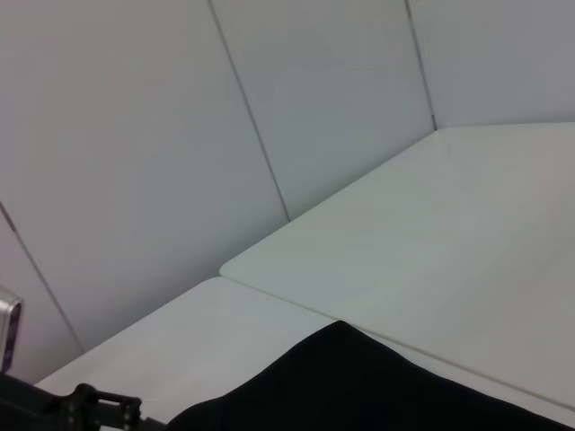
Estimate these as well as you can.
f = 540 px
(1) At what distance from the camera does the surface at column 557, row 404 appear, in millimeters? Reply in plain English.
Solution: The surface at column 557, row 404 lies at roughly 397mm from the camera.
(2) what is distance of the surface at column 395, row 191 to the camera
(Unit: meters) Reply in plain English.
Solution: The depth of the surface at column 395, row 191 is 0.877m.
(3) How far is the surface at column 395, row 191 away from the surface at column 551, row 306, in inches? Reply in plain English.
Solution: Measured point to point, the surface at column 395, row 191 and the surface at column 551, row 306 are 15.9in apart.
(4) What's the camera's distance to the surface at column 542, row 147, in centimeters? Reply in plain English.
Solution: The depth of the surface at column 542, row 147 is 83.9cm.
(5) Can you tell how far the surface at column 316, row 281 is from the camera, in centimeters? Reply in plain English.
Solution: The depth of the surface at column 316, row 281 is 69.1cm.
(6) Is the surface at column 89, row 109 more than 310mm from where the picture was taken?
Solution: yes
